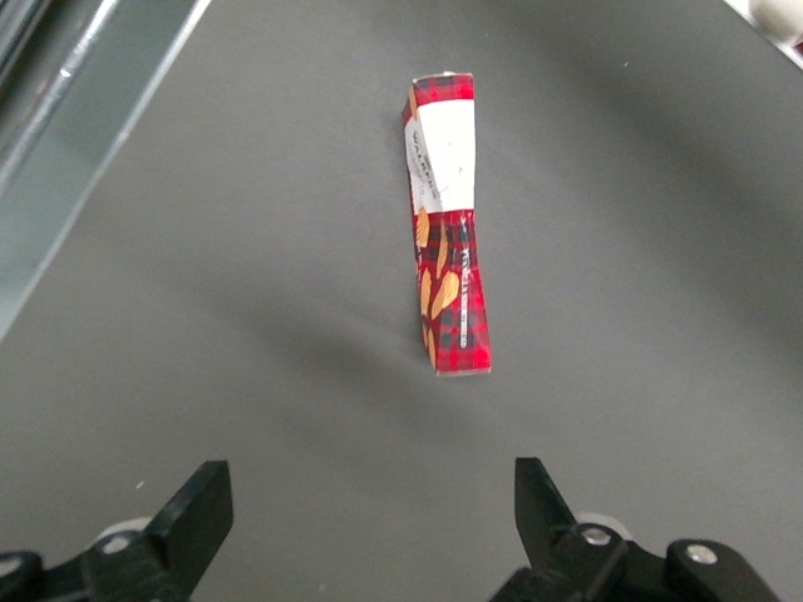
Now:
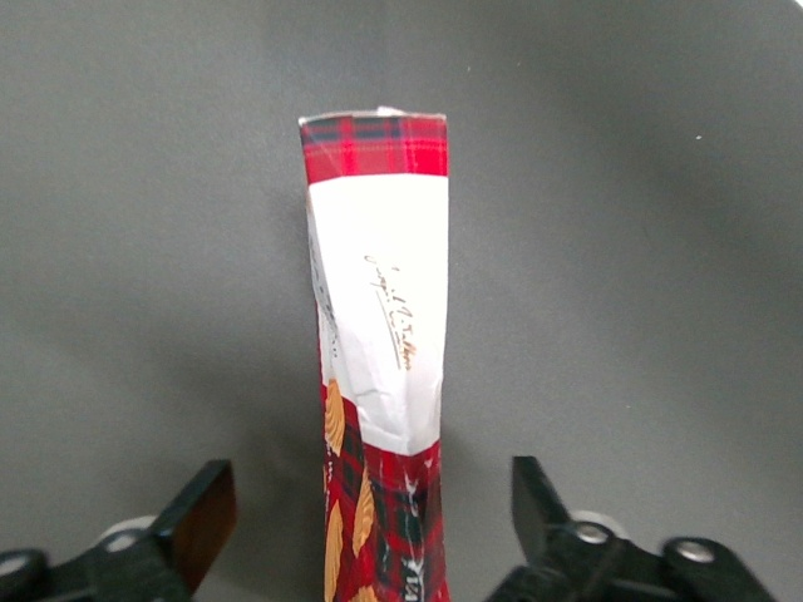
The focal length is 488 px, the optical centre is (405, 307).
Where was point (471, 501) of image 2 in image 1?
[494, 281]
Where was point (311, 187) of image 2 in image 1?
[419, 108]
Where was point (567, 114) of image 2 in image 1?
[545, 57]
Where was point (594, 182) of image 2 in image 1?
[561, 97]
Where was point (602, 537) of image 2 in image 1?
on the gripper
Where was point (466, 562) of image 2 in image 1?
[492, 314]
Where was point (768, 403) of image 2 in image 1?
[668, 224]
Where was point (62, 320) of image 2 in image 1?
[280, 189]
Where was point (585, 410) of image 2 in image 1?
[557, 230]
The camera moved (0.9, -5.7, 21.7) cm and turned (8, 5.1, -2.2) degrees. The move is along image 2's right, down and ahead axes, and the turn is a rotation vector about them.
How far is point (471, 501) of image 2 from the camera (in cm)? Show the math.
Same point in image 1: (494, 281)
Lens distortion: small
Corrected for the turn = (494, 281) rotated by (-8, -5.1, 2.2) degrees = (449, 352)
Disparity in y = 352 − 501 = -149 px
Pixels from centre = 352 − 307 = 45 px
Depth = (focal length × move down − pixels from centre × move ahead) / disparity = (488 × (-5.7) − 45 × 21.7) / (-149) = (-2781.6 − 976.5) / (-149) = -3758.1 / (-149) = 25.2 cm
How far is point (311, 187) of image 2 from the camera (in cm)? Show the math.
Same point in image 1: (419, 108)
Lens distortion: small
Corrected for the turn = (419, 108) rotated by (-8, -5.1, 2.2) degrees = (382, 183)
Disparity in x = 382 − 311 = 71 px
Pixels from centre = 382 − 405 = -23 px
Depth = (focal length × move right − pixels from centre × move ahead) / disparity = (488 × 0.9 − (-23) × 21.7) / 71 = (439.2 − (-499.1)) / 71 = 938.3 / 71 = 13.2 cm
